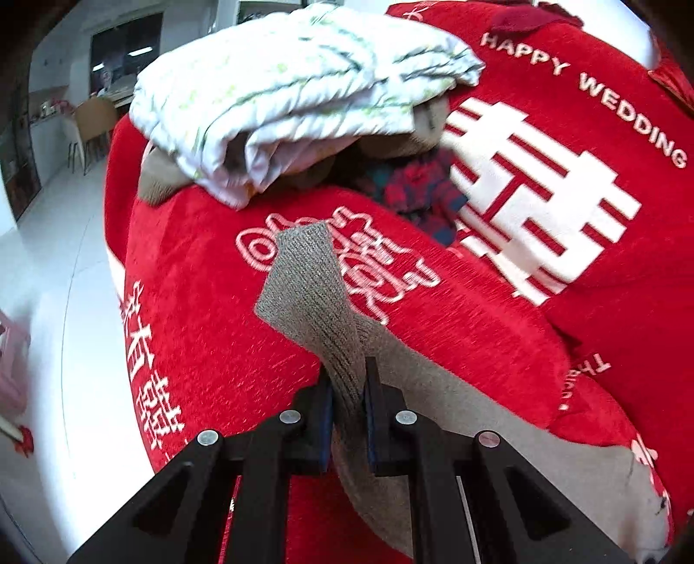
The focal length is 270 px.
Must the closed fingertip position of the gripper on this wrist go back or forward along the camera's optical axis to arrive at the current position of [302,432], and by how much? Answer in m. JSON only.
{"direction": "back", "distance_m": 0.056}

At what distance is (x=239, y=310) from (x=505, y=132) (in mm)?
463

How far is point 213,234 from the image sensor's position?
27.7cm

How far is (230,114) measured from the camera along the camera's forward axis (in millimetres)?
185

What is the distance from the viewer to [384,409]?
83 mm

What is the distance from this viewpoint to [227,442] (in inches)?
2.69

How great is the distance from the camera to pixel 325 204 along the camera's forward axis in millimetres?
350

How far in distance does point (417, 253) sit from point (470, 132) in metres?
0.266

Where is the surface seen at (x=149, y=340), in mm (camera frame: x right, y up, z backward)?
(-189, -41, -199)

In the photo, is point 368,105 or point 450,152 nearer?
point 368,105

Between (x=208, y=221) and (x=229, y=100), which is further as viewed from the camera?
(x=208, y=221)

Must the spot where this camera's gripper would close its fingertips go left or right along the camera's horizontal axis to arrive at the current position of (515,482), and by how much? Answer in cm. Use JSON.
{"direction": "right", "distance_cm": 4.5}

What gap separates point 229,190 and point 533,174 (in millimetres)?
431

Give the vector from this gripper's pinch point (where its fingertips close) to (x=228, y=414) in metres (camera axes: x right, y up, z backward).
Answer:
(-0.086, -0.050, -0.035)

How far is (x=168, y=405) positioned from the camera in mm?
166

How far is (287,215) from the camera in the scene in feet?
1.053

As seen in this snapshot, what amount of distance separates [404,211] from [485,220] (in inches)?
5.58

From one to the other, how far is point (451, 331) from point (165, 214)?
39.6cm

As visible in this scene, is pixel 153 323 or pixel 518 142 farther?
pixel 518 142

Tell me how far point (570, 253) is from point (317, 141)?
0.375m

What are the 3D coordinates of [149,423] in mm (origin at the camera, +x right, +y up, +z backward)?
(-171, -108, -163)

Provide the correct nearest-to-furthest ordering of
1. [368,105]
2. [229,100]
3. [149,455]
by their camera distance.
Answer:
[149,455], [229,100], [368,105]

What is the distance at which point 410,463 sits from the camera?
2.53 inches

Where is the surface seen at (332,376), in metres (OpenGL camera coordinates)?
(-0.006, -0.030, -0.099)

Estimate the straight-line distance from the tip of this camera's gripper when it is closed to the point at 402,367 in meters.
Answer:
0.029

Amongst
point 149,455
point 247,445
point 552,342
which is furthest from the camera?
point 552,342

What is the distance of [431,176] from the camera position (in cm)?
36.5
